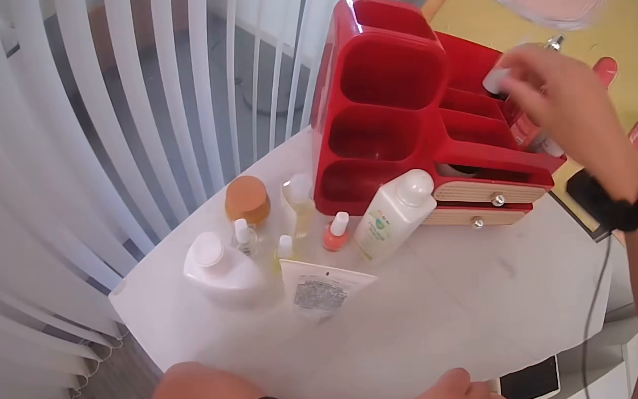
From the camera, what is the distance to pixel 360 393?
12.39 inches

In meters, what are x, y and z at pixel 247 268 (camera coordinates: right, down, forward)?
(-0.062, 0.058, 0.257)

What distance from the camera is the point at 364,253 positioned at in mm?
395

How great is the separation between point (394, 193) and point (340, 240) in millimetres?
121

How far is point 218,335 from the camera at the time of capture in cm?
32.0

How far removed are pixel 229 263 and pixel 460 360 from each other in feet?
1.084

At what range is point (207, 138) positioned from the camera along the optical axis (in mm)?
782

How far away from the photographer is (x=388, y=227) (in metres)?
0.324

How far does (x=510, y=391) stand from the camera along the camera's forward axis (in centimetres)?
45.9

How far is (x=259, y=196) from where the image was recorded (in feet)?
1.208

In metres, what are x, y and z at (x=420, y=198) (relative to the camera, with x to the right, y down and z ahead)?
(0.100, -0.001, 0.295)

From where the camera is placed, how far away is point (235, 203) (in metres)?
0.367

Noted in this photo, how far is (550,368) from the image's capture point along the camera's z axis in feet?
1.579

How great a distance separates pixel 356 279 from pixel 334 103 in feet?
0.602

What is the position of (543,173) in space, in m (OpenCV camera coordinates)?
(0.339, -0.045, 0.383)
